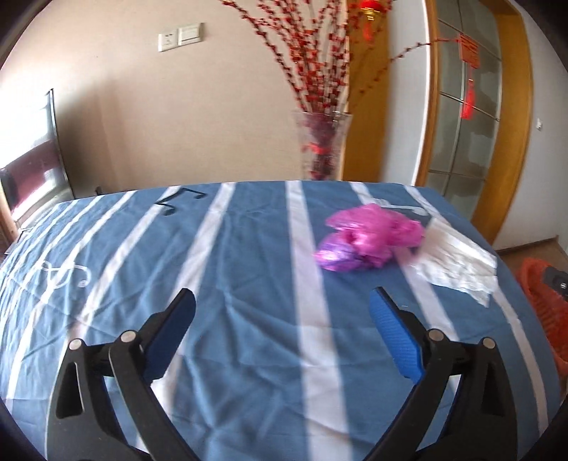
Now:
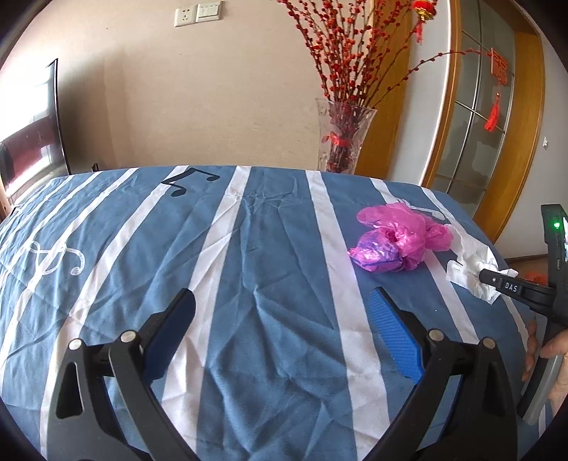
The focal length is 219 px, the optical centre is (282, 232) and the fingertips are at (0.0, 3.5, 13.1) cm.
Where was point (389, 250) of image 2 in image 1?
[346, 250]
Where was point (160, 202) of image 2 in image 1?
[153, 221]
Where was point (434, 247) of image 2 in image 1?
[401, 243]
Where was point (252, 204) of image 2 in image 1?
[232, 217]
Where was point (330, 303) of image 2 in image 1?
[293, 301]
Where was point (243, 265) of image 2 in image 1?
[219, 271]
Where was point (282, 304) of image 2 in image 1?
[249, 302]
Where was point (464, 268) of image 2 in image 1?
[443, 262]
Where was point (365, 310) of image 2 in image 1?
[329, 307]
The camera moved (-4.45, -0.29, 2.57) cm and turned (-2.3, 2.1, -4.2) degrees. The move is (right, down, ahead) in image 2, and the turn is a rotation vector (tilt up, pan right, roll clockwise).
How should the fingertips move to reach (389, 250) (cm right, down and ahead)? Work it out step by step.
Match in image 1: (346, 250)
Lens distortion: too large to triangulate
Estimated depth: about 18.1 cm
Right of the camera: about 9.7 cm
Down from the camera: about 1.7 cm
From the fingertips = (right, down, depth) - fingertips = (9.7, 1.7, 18.1) - (0.0, 3.5, 13.1) = (9.7, -1.8, 5.0) cm
Is that point where the fingertips would close? no
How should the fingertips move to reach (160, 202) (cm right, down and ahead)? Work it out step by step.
Match in image 1: (153, 221)
Lens distortion: too large to triangulate
Estimated depth: about 28.9 cm
Right of the camera: about -18.4 cm
Down from the camera: about -4.4 cm
From the fingertips = (right, down, depth) - fingertips = (-18.4, -4.4, 28.9) - (0.0, 3.5, 13.1) = (-18.4, -7.9, 15.8) cm
Is that point where the fingertips would close? no
